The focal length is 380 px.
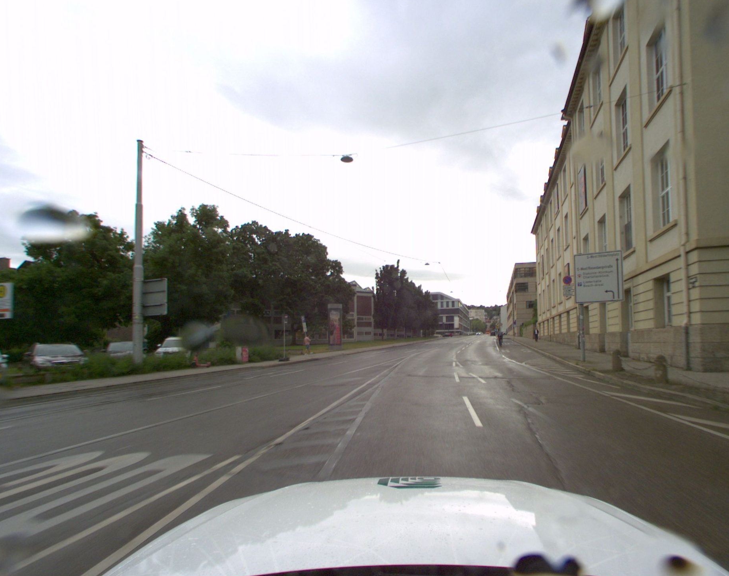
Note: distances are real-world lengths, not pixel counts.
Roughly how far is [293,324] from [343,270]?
1066 centimetres

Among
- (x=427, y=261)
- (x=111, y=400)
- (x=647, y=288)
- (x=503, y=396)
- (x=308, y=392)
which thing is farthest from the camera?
(x=427, y=261)

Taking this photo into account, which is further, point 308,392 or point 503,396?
point 308,392

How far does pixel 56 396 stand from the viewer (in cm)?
1229

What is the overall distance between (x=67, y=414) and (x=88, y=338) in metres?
33.9

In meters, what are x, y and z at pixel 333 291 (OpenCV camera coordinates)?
(-3.99, 0.73, 54.90)

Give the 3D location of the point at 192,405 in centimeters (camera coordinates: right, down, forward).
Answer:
(-418, 289, 971)

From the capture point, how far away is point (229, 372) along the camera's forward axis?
19.5m

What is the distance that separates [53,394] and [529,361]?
1857cm

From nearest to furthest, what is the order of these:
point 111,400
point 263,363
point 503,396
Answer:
1. point 503,396
2. point 111,400
3. point 263,363

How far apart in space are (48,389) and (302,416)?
1095cm

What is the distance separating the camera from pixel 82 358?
54.2 feet

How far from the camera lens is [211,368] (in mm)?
20324

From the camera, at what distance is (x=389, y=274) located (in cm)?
7168

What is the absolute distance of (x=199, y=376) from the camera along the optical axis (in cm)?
1766

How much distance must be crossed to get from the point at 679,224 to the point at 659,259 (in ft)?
5.24

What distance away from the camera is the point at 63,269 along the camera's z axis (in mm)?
29973

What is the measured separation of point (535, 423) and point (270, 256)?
48291mm

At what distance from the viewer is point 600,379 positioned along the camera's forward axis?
10.9 metres

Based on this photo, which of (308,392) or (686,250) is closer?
(308,392)

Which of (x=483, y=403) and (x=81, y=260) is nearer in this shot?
(x=483, y=403)

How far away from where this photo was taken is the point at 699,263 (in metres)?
11.0

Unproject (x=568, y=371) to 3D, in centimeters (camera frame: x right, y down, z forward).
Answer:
(756, 303, 1320)
